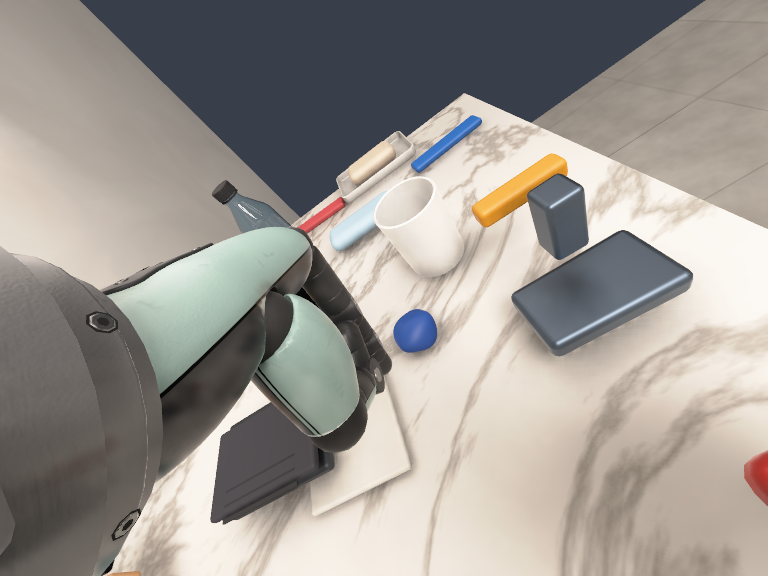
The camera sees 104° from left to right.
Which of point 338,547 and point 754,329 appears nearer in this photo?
point 754,329

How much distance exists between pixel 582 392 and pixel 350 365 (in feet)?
0.69

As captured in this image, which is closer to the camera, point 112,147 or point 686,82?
point 112,147

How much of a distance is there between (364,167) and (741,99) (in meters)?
1.73

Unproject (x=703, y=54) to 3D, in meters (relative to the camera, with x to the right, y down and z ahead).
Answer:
(1.535, -1.122, 1.457)

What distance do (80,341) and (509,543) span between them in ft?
0.86

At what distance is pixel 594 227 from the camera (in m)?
0.29

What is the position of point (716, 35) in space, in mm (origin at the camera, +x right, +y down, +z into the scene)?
(1621, -1231, 1477)

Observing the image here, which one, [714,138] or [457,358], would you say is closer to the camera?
[457,358]

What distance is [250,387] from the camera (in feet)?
1.44

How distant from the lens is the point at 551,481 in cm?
21.0

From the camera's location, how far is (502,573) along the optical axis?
19.8cm

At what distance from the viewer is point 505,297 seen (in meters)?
0.30

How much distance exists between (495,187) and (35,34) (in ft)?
4.23

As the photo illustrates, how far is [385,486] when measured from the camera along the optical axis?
0.27 meters

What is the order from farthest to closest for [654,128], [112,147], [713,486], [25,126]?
[654,128]
[112,147]
[25,126]
[713,486]

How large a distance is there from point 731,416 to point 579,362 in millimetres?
81

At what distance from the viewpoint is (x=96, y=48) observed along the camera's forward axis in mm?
1024

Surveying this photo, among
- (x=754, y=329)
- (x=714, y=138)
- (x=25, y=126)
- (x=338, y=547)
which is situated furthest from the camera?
(x=714, y=138)

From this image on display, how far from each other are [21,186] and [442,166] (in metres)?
0.78

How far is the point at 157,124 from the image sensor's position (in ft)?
3.56

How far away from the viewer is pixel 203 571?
0.31 metres

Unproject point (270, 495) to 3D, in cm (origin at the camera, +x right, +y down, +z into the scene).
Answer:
(-10.0, 18.3, 26.8)
